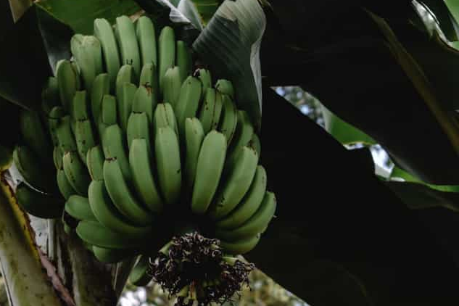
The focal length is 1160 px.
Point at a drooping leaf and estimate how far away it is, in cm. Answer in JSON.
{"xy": [236, 48], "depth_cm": 212.4}
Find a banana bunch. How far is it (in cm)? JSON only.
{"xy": [143, 149], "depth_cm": 197.9}
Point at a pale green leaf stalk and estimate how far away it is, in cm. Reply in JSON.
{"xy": [20, 266], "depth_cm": 222.7}
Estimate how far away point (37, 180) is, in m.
2.19
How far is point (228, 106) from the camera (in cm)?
209.0
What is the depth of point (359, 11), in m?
2.46
